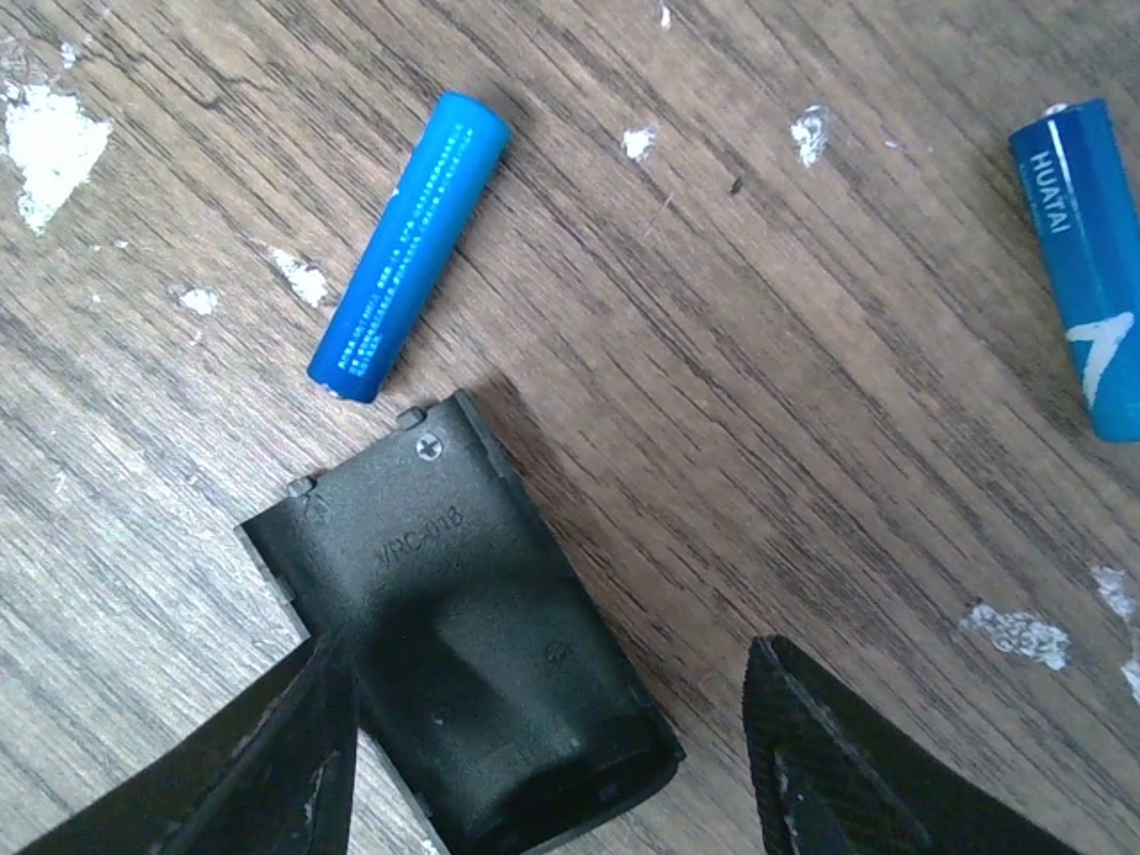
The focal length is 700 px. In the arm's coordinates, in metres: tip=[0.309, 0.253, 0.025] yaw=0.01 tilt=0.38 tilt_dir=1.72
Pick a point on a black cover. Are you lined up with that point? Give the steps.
Black cover: pixel (455, 579)
Going straight down, the gripper lands at: (580, 658)
Error right in the picture ~ -0.019 m
Error up in the picture ~ 0.011 m
Picture right, in the arm's axes = (cos(yaw), sin(yaw)) = (cos(0.01), sin(0.01)) = (1.000, 0.010)
Picture up, in the arm's axes = (-sin(yaw), cos(yaw)) = (-0.010, 1.000)
Move = error right * picture right + error up * picture up = -0.019 * (1.000, 0.010) + 0.011 * (-0.010, 1.000) = (-0.019, 0.011) m
Target = tip + move = (0.309, 0.253) + (-0.019, 0.011) = (0.290, 0.264) m
Length of the move = sqrt((-0.019)**2 + 0.011**2) = 0.022 m
Lined up (within 0.02 m)? 0.022 >= 0.02, so no
